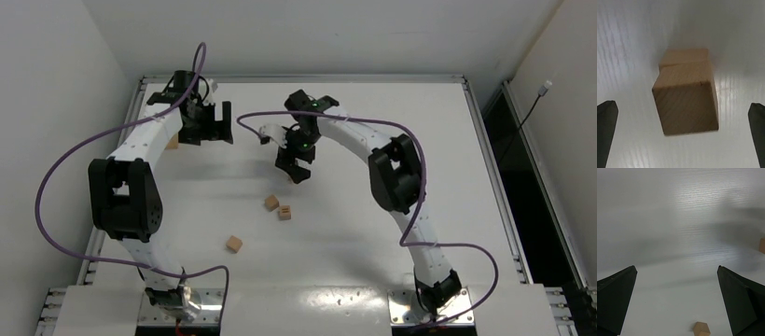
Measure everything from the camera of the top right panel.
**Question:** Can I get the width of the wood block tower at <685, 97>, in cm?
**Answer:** 3.0 cm

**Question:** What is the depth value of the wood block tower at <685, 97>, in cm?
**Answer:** 11.6 cm

